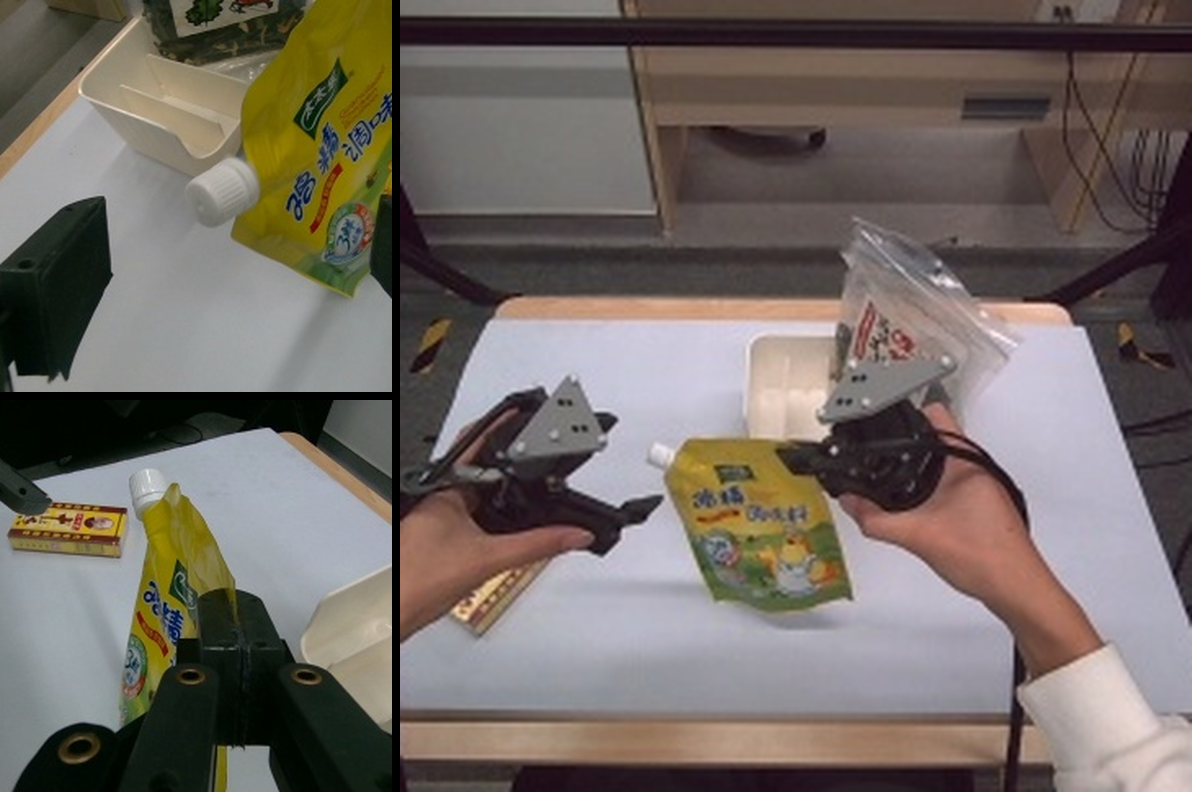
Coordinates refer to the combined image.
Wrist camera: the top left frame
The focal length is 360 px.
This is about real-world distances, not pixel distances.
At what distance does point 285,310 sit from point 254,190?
0.171 meters

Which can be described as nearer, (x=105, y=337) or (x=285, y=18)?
(x=105, y=337)

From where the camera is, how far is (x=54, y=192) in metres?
0.395

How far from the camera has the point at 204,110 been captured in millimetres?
388

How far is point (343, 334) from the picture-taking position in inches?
9.88

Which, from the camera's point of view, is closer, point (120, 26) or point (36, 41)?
point (120, 26)

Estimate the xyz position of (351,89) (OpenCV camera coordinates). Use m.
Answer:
(0.074, -0.050, 0.165)

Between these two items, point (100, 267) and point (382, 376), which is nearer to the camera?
point (100, 267)

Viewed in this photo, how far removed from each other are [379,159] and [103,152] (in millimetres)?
297

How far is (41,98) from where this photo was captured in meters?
1.533

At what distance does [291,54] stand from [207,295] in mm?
208

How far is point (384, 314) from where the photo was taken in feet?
0.821

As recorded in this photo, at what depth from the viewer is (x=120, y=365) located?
0.283 m

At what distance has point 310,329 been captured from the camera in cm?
25.8

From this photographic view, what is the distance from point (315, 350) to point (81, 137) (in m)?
0.337

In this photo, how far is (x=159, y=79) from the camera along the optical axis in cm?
39.5

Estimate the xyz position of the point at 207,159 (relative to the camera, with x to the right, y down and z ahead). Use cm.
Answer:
(1.1, -3.1, 30.2)
